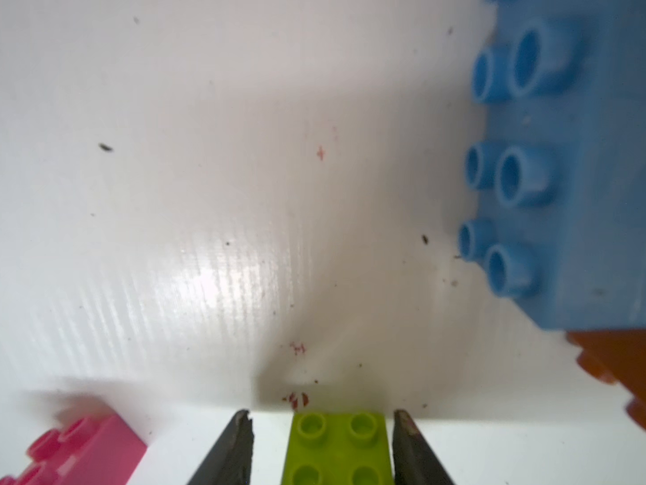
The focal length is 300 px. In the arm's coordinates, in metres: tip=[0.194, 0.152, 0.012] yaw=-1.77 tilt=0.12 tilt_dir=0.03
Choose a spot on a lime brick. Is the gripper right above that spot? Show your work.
Lime brick: pixel (338, 471)
Where the gripper would land: (321, 433)
Gap right in the picture ≈ 0.005 m
Gap up in the picture ≈ 0.006 m, after correcting for the viewing angle (in raw pixels, the point is below the landing spot)
Picture right, in the arm's axes = (cos(yaw), sin(yaw)) = (cos(-1.77), sin(-1.77)) = (-0.198, -0.980)
Picture up, in the arm's axes = (-sin(yaw), cos(yaw)) = (0.980, -0.198)
Move = gap right * picture right + gap up * picture up = 0.005 * (-0.198, -0.980) + 0.006 * (0.980, -0.198) = (0.005, -0.006) m
Goal = tip + move = (0.194, 0.152) + (0.005, -0.006) = (0.199, 0.146) m
Length of the move = sqrt(0.005^2 + (-0.006)^2) = 0.008 m
Lined up (within 0.02 m)? 0.008 < 0.02, so yes
